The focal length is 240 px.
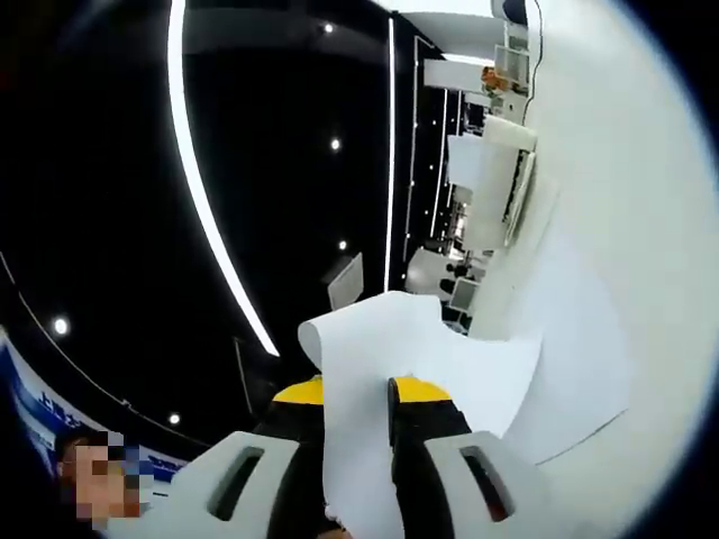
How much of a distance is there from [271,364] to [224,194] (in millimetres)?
1815

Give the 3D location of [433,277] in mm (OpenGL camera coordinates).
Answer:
(1860, -131, -5886)

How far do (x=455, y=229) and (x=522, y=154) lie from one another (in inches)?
213.61

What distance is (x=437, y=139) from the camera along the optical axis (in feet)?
17.854

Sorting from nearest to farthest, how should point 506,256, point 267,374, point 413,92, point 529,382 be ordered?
point 529,382
point 506,256
point 267,374
point 413,92

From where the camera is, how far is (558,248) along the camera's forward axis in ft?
0.741

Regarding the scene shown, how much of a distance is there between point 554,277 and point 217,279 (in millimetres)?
2557

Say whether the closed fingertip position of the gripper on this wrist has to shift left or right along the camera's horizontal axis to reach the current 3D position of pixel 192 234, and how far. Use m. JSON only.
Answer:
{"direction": "left", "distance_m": 1.555}

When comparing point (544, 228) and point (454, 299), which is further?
point (454, 299)

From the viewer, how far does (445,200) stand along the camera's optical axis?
224.04 inches

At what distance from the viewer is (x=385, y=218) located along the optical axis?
14.887 ft

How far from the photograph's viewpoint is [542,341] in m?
0.203

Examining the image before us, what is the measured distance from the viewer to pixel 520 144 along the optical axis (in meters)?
0.444

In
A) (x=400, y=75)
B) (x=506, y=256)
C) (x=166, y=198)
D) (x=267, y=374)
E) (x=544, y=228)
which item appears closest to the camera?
(x=544, y=228)

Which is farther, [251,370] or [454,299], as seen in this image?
[454,299]

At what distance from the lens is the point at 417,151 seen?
496.0 centimetres

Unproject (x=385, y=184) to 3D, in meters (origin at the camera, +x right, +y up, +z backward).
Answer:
(0.469, 1.621, -4.141)

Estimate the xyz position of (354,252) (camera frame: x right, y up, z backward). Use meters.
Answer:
(-0.102, 0.357, -4.077)

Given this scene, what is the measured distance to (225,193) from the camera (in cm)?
192.9

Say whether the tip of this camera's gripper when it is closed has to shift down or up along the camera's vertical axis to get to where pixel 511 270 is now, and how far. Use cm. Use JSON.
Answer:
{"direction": "up", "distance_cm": 6.2}

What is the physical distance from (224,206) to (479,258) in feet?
11.337

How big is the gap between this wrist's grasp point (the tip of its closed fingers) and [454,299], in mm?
3079

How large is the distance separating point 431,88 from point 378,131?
288.9cm

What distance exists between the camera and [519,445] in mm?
137

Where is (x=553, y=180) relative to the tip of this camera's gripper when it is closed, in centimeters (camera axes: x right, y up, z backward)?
(31.1, 21.0, -14.8)

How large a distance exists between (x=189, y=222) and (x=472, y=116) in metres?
6.067

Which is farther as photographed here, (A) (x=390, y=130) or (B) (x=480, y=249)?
(A) (x=390, y=130)
